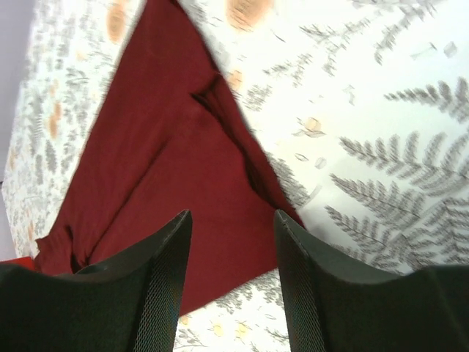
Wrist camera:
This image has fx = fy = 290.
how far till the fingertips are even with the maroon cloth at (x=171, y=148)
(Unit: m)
0.092 m
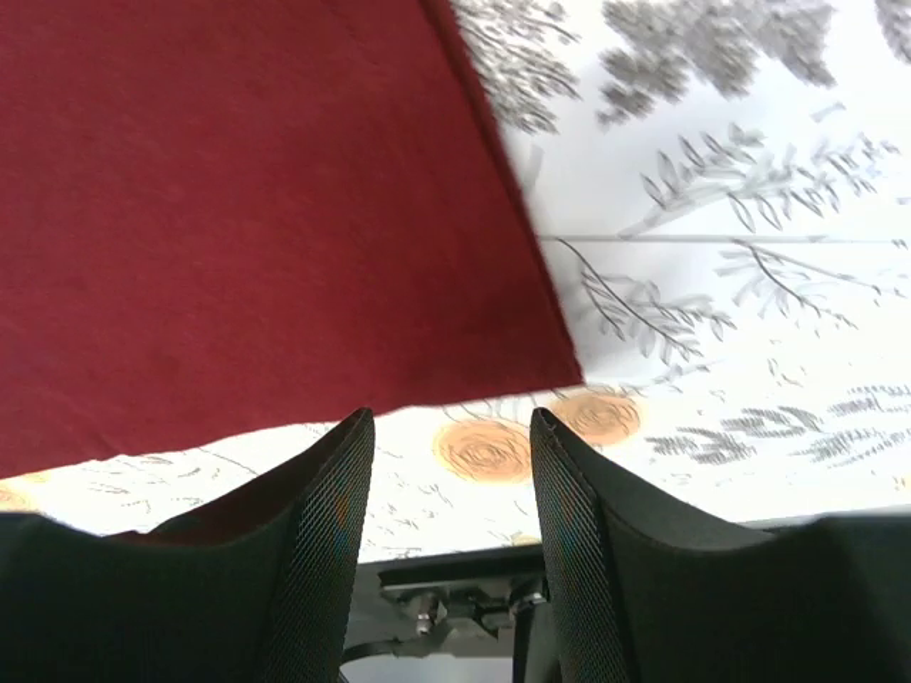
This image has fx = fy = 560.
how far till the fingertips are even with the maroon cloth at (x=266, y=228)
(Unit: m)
0.032 m
